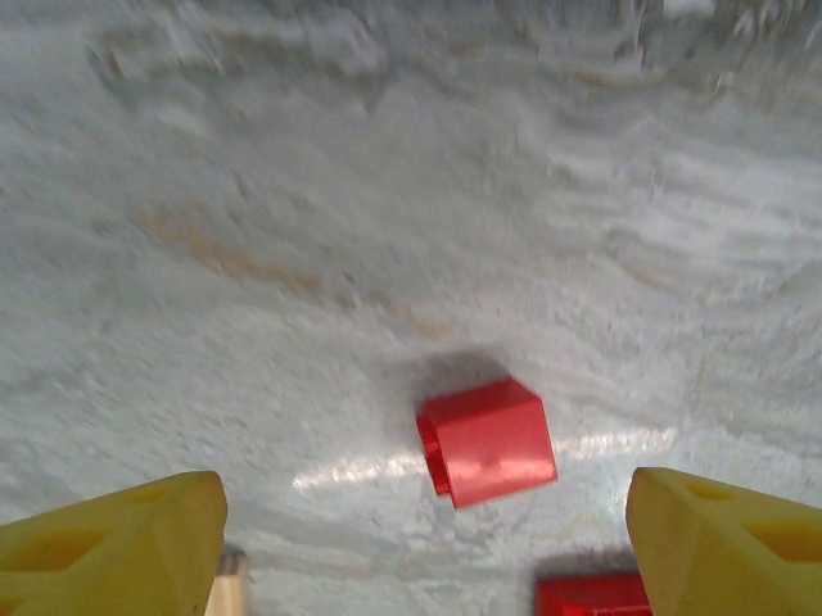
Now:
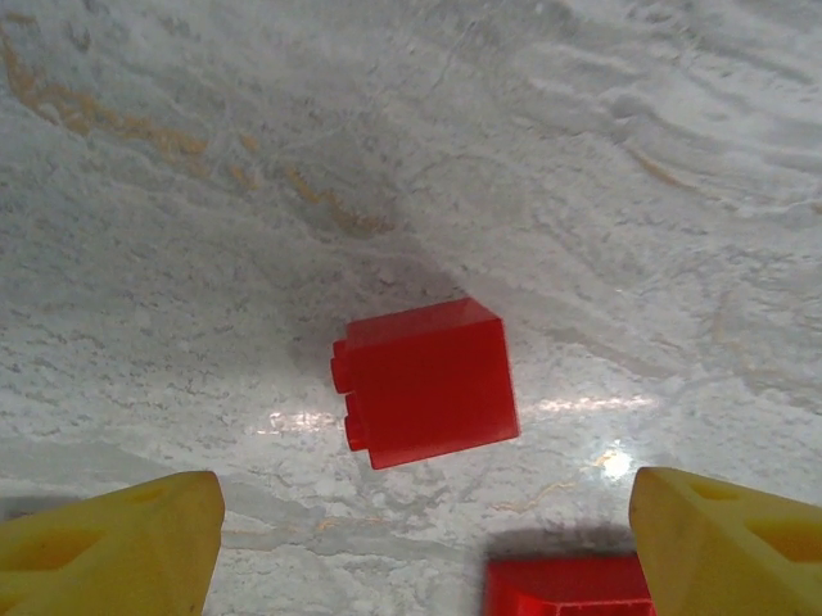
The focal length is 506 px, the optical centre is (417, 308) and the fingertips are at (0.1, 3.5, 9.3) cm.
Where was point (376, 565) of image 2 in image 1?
[449, 588]
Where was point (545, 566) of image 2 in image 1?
[581, 582]
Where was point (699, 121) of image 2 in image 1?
[670, 239]
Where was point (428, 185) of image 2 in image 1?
[477, 299]
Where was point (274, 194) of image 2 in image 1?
[368, 312]
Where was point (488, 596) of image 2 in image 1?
[538, 608]
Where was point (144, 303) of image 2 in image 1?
[276, 394]
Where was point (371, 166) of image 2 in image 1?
[437, 288]
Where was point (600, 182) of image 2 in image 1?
[602, 287]
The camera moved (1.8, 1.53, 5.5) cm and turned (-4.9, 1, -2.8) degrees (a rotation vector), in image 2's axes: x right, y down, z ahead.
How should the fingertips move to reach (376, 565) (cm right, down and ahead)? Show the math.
In image 1: (449, 588)
Lens distortion: small
With the camera's turn undone = (449, 588) rotated by (4.9, -1, 2.8) degrees = (427, 535)
Shift in x = 427 - 376 = 51 px
Pixels from centre = 427 - 417 = 10 px
Depth = (focal length * move right - pixels from centre * move ahead) / shift = (506 * 1.8 - 10 * 5.5) / 51 = (910.8 - 55) / 51 = 855.8 / 51 = 16.8 cm
Right of the camera = (x - centre x) * depth / focal length = (376 - 417) * 16.8 / 506 = -1.4 cm
Down from the camera = (y - centre y) * depth / focal length = (565 - 308) * 16.8 / 506 = 8.5 cm
Offset = (right, down, depth) - fingertips = (-1.4, 8.5, 16.8) - (0.1, 3.5, 9.3) = (-1.5, 5.0, 7.5) cm
If I closed now, would that point be between the fingertips? no
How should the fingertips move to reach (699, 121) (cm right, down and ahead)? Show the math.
In image 1: (670, 239)
Lens distortion: small
With the camera's turn undone = (670, 239) rotated by (4.9, -1, 2.8) degrees = (667, 208)
Shift in y = 208 - 121 = 87 px
Pixels from centre = 208 - 308 = -100 px
Depth = (focal length * move down - pixels from centre * move ahead) / shift = (506 * 1.53 - (-100) * 5.5) / 87 = (774.18 - (-550)) / 87 = 1324.18 / 87 = 15.2 cm
Right of the camera: about 8.6 cm
Down from the camera: about -5.7 cm
Offset = (right, down, depth) - fingertips = (8.6, -5.7, 15.2) - (0.1, 3.5, 9.3) = (8.5, -9.2, 5.9) cm
If I closed now, would that point be between the fingertips? no
